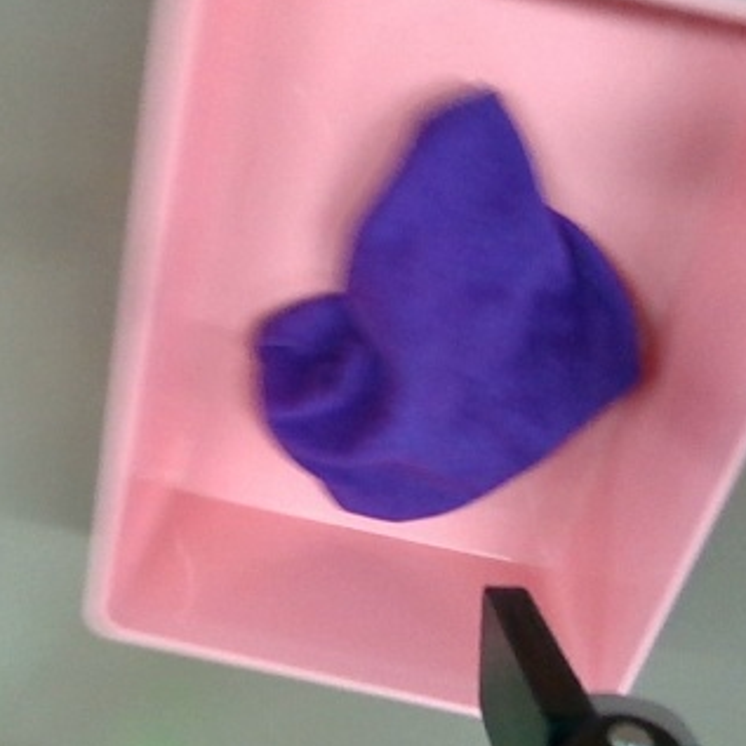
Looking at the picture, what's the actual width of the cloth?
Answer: Approximately 17.8 centimeters.
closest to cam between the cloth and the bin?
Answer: The bin.
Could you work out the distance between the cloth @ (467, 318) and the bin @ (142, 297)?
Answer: Approximately 15.5 centimeters.
